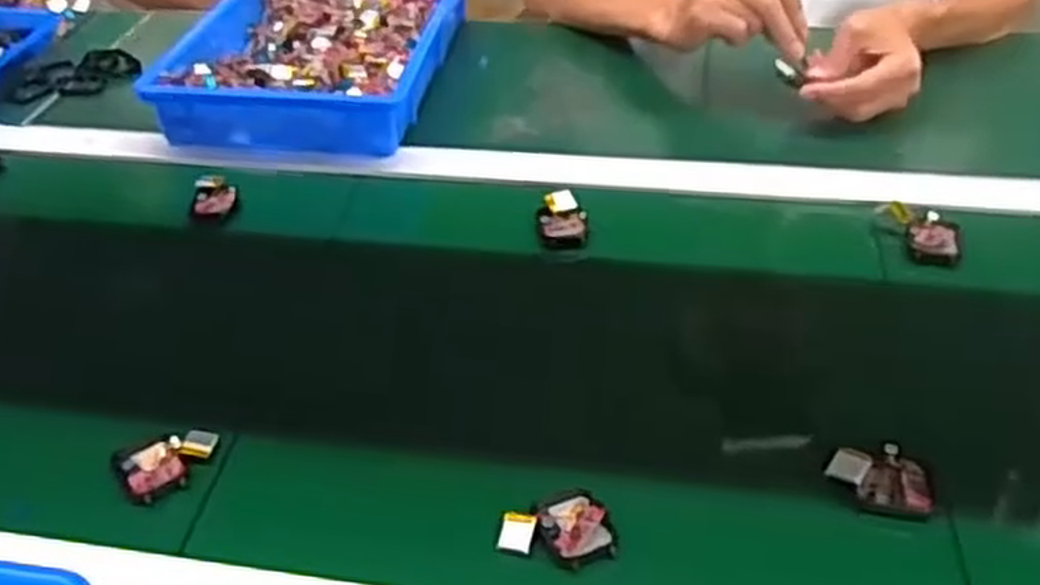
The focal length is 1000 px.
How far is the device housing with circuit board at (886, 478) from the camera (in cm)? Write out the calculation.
Endpoints: (838, 448), (929, 517)
True span ≈ 6.4 cm
Apparent span = √((929 - 838)² + (517 - 448)²) = 114 px
Distance = focal length × true span / apparent span = 1000 × 6.4 / 114 = 56.1 cm
